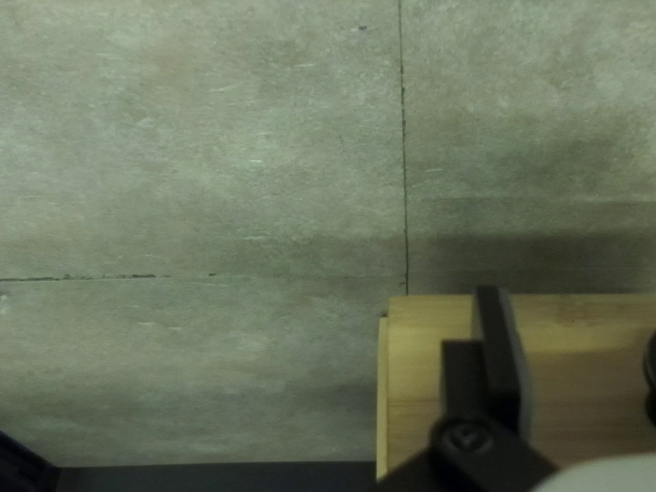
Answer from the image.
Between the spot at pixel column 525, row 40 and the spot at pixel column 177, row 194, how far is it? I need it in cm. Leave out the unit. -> 15.2
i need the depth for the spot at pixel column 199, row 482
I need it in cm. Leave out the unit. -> 61.7
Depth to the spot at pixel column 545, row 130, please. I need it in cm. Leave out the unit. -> 24.8
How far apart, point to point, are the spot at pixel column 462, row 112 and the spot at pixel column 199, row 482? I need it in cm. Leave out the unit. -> 48.0
